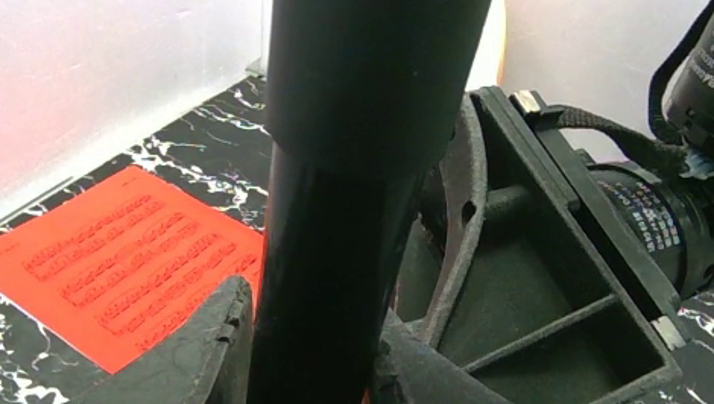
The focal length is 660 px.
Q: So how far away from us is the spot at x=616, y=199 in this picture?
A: Around 21.9 centimeters.
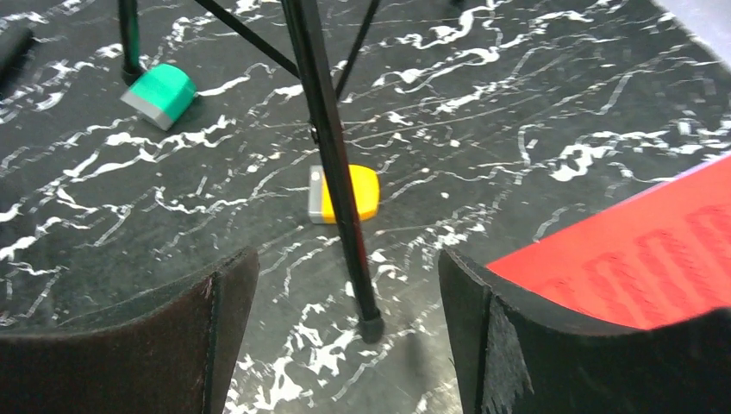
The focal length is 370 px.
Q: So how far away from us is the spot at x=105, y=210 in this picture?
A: Around 31.0 centimeters.
